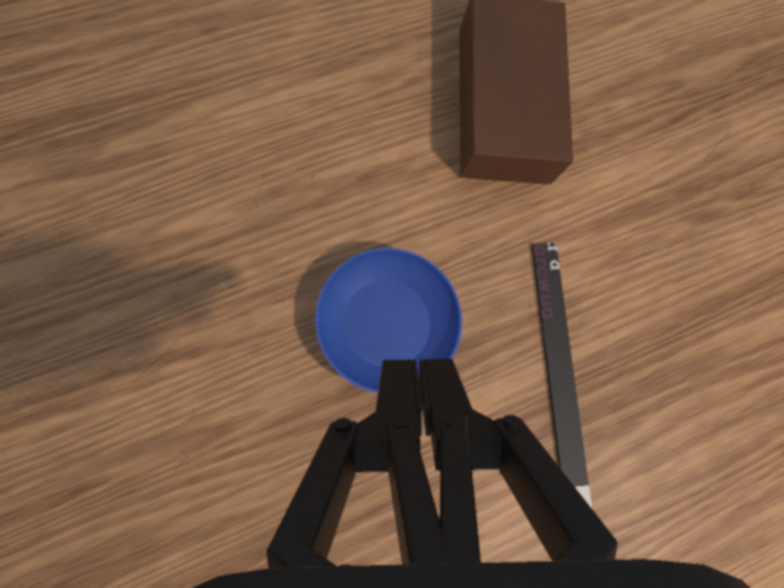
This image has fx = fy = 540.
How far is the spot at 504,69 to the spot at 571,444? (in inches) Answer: 9.1 in
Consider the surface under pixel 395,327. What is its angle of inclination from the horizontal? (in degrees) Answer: 0 deg
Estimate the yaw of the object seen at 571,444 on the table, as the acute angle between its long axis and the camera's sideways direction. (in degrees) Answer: 86 deg
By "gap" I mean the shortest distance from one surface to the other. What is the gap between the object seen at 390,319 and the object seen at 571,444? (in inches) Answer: 2.3 in
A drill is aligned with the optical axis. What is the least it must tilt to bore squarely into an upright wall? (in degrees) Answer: 76 deg
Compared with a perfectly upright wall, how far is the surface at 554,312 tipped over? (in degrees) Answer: 90 deg
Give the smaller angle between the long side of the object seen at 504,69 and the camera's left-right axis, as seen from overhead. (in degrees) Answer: 89 deg
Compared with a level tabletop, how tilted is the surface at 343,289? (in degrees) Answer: 41 deg
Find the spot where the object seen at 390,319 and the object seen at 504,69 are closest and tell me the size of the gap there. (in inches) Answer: 2.6 in
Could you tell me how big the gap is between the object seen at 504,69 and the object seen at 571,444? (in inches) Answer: 1.6 in
